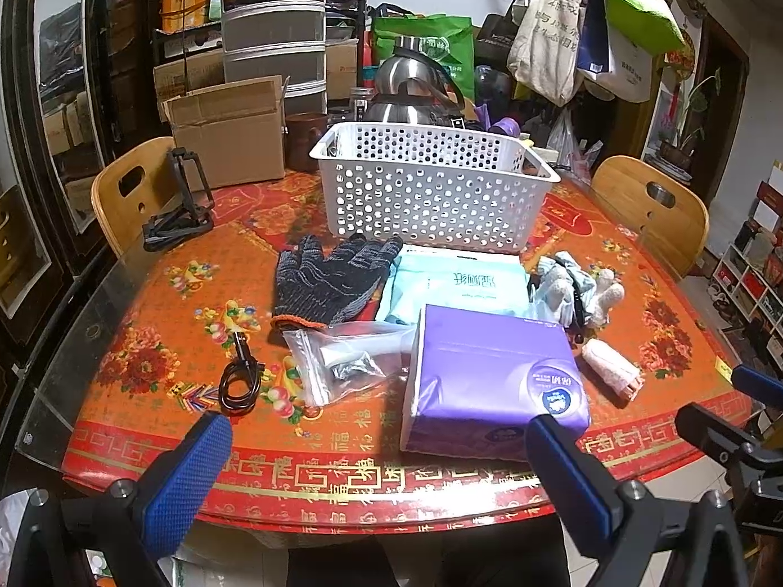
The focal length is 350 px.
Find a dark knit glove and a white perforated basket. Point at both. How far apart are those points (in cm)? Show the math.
Dark knit glove: at (320, 292), depth: about 33.2 cm
White perforated basket: at (430, 185), depth: about 36.5 cm
Offset across the image: about 16.7 cm
Depth offset = 36.5 - 33.2 = 3.3 cm
Straight-line distance = sqrt(offset across the image^2 + depth offset^2) = sqrt(16.7^2 + 3.3^2) = 17.0 cm
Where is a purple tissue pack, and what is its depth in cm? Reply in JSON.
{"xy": [482, 373], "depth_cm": 20.7}
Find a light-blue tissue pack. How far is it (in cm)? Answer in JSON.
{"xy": [458, 279], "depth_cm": 33.0}
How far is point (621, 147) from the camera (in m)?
1.64
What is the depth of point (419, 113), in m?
0.56
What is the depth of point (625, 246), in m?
0.49
